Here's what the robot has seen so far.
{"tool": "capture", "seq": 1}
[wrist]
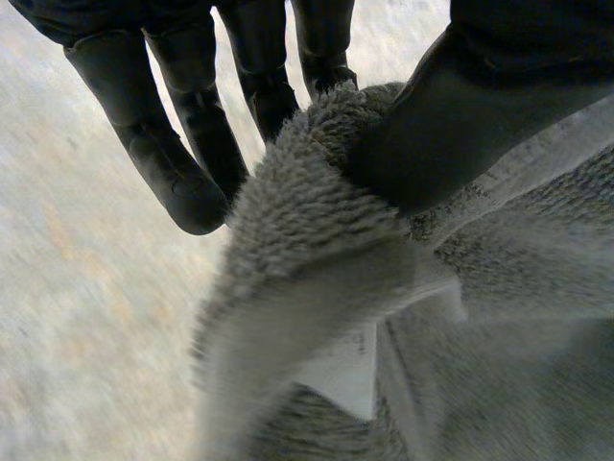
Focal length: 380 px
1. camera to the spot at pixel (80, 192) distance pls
25.3 in
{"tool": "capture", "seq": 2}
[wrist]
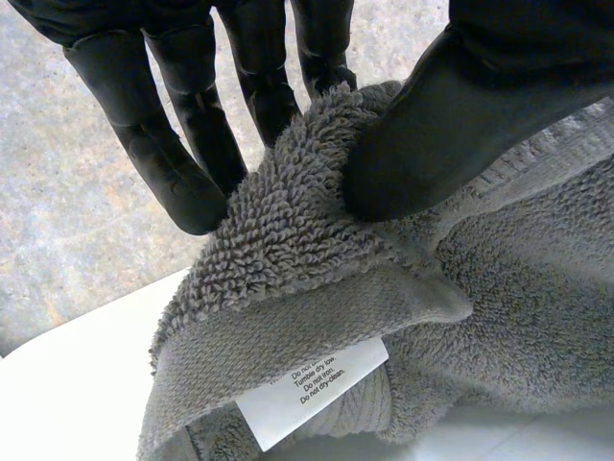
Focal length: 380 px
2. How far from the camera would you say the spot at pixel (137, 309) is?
21.6 in
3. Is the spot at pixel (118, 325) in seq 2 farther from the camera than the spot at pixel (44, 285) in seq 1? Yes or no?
no
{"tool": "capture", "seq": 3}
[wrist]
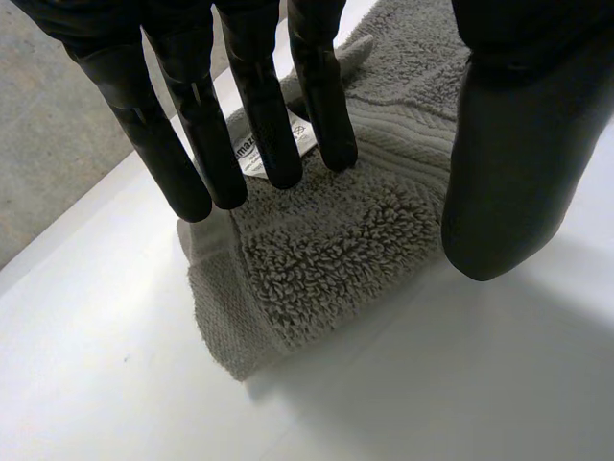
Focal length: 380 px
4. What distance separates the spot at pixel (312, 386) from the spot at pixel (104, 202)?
15.8 in
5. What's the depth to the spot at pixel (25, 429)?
7.7 in
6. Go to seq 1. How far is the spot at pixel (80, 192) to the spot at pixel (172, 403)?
15.4 in
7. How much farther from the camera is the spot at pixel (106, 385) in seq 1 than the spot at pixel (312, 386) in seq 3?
18.7 in
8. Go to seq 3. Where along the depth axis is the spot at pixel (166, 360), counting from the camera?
6.7 in
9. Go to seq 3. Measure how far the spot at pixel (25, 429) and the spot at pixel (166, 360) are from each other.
3.9 in
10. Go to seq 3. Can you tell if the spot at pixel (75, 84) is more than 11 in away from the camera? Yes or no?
yes
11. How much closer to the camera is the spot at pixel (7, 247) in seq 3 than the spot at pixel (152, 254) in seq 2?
4.1 in
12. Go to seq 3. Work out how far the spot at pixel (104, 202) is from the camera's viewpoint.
17.1 in
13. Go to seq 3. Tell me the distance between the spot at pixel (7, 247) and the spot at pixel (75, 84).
9.8 in
